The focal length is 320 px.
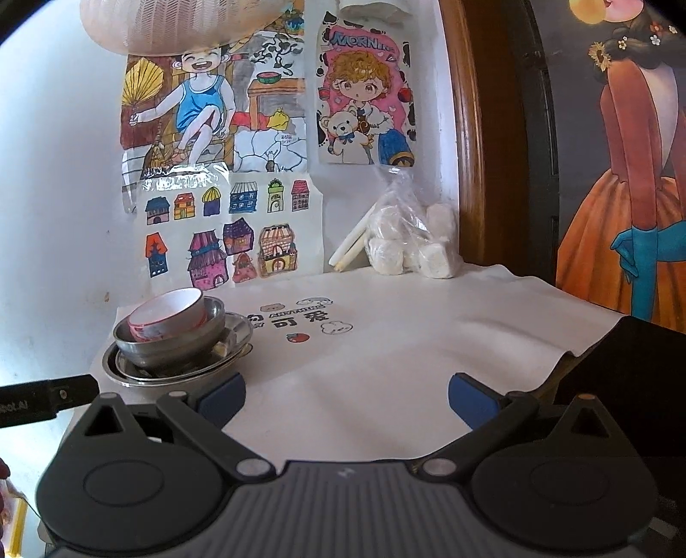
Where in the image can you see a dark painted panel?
(622, 150)

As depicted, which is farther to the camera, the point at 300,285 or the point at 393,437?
the point at 300,285

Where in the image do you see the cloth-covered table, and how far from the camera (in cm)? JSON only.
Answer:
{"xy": [386, 365], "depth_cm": 31.1}

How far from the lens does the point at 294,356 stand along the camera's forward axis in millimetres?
337

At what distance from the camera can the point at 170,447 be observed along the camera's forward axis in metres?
0.06

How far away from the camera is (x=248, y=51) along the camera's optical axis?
470mm

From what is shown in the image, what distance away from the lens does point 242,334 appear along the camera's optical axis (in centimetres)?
31.6

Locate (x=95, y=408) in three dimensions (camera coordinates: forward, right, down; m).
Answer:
(0.062, -0.069, 0.030)

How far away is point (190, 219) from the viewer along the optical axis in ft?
1.72

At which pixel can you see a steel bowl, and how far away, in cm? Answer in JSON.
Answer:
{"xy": [173, 343], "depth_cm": 25.0}

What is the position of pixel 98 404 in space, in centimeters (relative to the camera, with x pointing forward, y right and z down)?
(6.4, -6.9, 3.0)

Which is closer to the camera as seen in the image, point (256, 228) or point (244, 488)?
point (244, 488)

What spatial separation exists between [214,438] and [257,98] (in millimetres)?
634

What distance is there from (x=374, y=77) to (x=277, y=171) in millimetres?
331

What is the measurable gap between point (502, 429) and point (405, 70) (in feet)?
2.73

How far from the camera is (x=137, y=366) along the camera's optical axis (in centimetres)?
25.5

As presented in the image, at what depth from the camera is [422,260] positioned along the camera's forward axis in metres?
0.61

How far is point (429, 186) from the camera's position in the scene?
2.476 ft

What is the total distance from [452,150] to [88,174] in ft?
2.65
